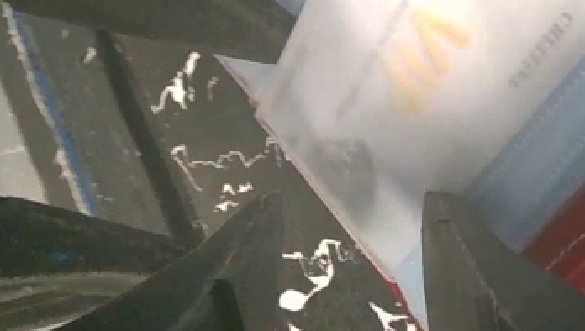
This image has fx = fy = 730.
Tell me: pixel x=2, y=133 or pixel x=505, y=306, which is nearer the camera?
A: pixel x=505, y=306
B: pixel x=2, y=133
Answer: A
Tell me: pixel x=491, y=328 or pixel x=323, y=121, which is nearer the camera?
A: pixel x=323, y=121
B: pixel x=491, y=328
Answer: B
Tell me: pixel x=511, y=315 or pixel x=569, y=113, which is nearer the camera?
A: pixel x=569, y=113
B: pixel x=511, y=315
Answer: B
